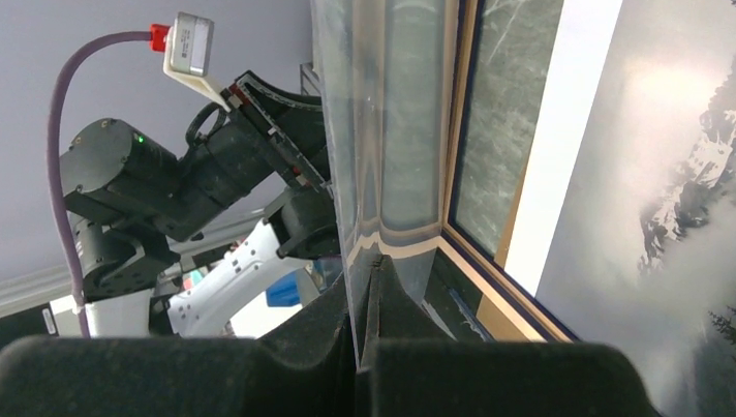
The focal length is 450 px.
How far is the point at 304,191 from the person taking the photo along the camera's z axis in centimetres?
51.9

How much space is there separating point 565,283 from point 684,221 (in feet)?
0.373

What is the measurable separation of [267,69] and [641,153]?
1.901 feet

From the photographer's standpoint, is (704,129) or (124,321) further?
(124,321)

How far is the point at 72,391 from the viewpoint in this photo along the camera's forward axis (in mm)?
32

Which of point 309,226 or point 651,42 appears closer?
point 651,42

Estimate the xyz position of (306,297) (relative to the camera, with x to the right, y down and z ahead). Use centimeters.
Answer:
(-12.3, 18.0, 91.8)

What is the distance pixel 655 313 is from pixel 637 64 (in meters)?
0.156

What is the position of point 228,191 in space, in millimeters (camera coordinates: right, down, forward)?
(-116, -14, 382)

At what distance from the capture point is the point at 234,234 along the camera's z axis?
0.862m

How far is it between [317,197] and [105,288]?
223mm

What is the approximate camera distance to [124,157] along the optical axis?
0.315 m

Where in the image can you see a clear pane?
[384, 113]

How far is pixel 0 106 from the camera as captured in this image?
0.572 meters

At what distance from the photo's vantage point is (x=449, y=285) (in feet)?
1.675

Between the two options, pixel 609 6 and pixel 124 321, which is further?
pixel 124 321

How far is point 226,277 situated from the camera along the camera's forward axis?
20.09 inches

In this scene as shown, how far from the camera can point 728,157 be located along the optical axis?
215 mm
